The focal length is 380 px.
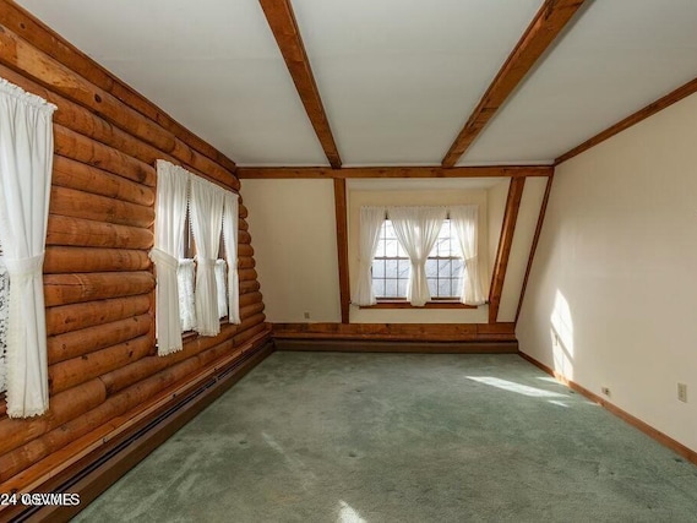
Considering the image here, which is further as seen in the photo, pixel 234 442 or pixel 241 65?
pixel 234 442

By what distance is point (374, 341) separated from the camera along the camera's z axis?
6.19 m

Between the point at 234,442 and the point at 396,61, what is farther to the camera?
the point at 234,442

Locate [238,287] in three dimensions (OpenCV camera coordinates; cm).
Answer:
(-139, 32, 489)

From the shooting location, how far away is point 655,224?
120 inches

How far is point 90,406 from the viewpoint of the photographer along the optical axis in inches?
97.6

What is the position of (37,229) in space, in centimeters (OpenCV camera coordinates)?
(-162, -17, 205)

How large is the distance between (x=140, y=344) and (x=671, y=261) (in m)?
4.16

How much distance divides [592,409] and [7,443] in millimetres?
4412

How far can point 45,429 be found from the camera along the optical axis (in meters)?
2.17

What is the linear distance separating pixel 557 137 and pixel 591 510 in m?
3.29

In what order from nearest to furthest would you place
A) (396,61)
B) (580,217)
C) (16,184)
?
(16,184) < (396,61) < (580,217)

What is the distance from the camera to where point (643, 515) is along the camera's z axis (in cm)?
209

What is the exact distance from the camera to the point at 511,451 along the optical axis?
111 inches

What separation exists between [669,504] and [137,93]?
447 cm

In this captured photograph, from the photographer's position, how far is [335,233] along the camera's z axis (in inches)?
215

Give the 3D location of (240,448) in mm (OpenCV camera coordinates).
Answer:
(-816, 1423, 2937)

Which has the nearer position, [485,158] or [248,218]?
[485,158]

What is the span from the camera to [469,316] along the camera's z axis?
610 centimetres

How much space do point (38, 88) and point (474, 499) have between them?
3411 millimetres

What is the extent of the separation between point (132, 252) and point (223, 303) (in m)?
1.91

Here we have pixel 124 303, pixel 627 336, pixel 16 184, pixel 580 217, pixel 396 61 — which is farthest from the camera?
pixel 580 217

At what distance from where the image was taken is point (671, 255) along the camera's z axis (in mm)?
2874
